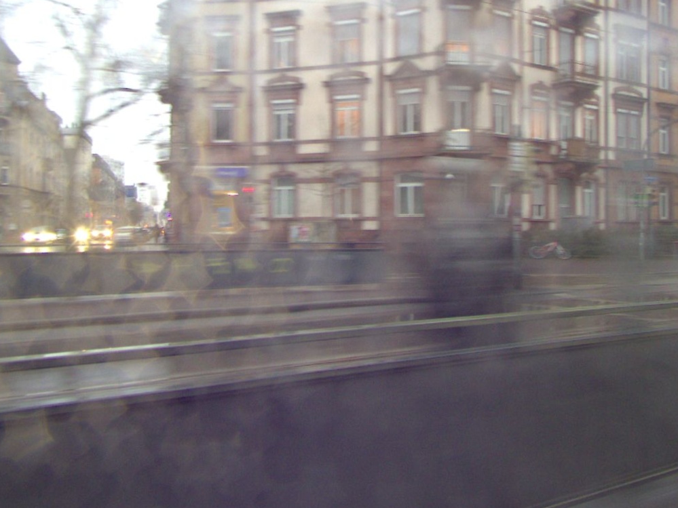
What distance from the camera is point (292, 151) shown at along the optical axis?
33541 millimetres

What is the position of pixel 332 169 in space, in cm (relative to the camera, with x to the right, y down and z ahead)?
(-34, -403, 3313)

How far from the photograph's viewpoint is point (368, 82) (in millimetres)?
32467

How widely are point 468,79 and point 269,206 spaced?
11341 mm

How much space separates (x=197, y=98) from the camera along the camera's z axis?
34.0 metres

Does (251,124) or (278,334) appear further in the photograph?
(251,124)

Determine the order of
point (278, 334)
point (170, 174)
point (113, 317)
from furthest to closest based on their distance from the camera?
point (170, 174), point (278, 334), point (113, 317)

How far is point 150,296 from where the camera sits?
11.4m

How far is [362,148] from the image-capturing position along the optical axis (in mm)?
32661

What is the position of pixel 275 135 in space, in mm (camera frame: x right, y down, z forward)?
(-3317, -5840, 34000)

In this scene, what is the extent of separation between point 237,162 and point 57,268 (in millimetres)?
23253

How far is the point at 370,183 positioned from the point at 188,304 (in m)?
22.8

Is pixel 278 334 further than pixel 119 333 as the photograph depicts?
Yes

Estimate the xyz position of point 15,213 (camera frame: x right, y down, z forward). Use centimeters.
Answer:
(-3186, -380, 6297)

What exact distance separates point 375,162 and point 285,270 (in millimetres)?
19549

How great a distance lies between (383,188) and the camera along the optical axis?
106ft

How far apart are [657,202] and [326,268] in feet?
108

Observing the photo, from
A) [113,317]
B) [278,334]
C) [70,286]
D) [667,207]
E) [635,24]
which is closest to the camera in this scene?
[635,24]

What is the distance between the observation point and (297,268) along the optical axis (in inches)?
544

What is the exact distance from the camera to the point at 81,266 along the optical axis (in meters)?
11.2

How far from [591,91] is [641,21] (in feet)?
117

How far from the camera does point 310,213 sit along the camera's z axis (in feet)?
110
